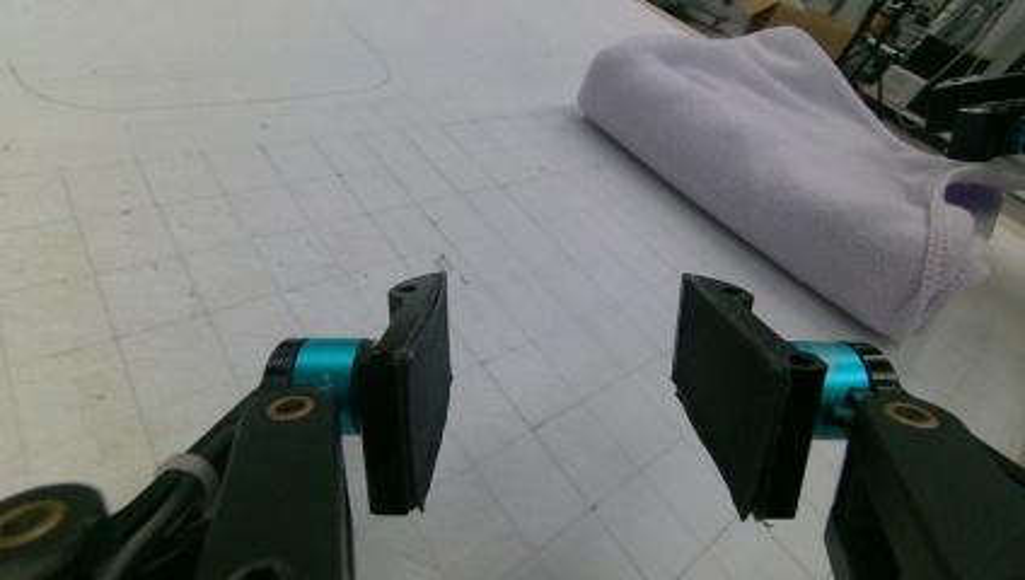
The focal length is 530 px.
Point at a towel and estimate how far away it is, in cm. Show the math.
Location: (738, 114)
Edges: (635, 39), (977, 279)
Size in pixels = √((977 − 635)² + (279 − 39)²) = 418 px
Real size ≈ 18.1 cm
Distance from the camera = focal length × real size / size in pixels = 530 × 18.1 / 418 = 22.9 cm
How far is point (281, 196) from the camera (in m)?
0.179
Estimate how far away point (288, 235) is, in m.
0.167
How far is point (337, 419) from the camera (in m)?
0.066
